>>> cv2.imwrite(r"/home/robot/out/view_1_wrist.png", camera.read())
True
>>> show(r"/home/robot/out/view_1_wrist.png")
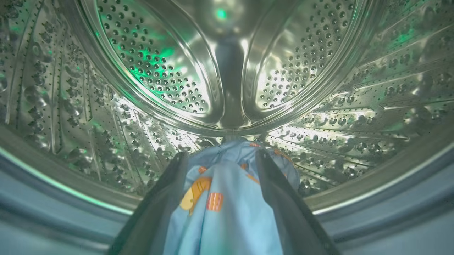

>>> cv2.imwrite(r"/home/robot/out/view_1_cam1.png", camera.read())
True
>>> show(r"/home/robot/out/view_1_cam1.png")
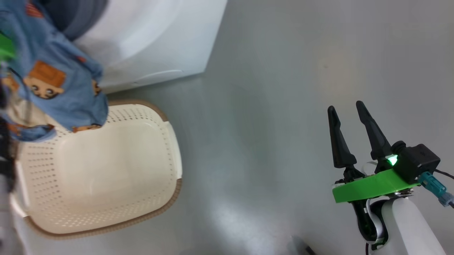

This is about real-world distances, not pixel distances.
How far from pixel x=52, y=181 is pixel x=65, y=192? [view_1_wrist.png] Around 0.012 metres.
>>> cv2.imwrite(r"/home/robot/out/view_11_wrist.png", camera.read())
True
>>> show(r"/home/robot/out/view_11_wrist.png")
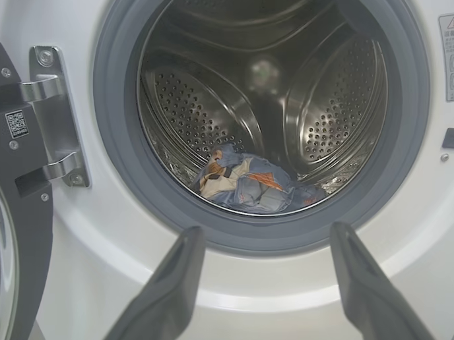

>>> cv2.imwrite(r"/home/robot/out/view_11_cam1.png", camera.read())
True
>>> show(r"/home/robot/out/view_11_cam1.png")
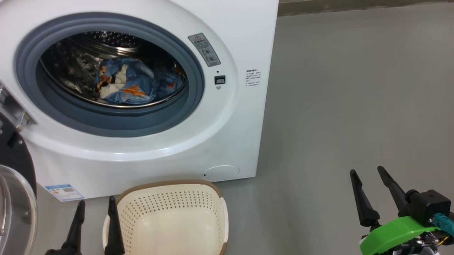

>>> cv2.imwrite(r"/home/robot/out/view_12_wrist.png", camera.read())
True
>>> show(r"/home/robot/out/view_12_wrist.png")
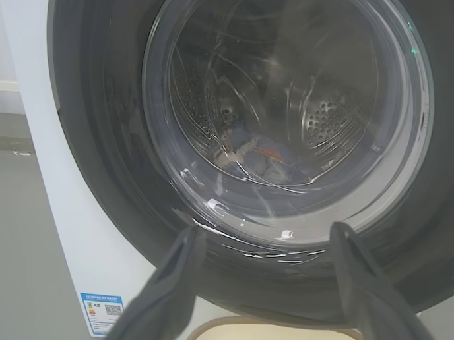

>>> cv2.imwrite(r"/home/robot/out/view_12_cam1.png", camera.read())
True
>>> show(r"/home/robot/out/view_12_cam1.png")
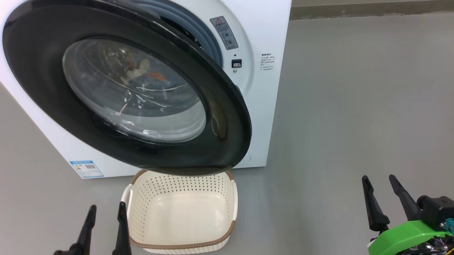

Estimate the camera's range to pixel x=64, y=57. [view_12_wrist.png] Around 0.348 metres.
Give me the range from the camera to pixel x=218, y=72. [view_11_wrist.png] Around 0.661 metres.
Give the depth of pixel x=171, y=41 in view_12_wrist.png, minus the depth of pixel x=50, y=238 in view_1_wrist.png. 0.293 metres.
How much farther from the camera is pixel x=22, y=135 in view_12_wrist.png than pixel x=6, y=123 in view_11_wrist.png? 0.955 metres.
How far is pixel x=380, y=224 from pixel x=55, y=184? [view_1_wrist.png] Around 0.232 metres.
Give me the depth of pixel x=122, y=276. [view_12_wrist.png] Around 0.523 metres.
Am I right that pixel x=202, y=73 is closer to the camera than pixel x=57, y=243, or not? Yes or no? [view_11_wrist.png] No.
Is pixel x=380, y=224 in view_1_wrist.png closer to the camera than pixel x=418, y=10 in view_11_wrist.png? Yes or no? Yes.
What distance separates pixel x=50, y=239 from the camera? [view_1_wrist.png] Around 0.101 metres.
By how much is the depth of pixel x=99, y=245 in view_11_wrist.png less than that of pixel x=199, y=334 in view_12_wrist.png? 0.070 metres.
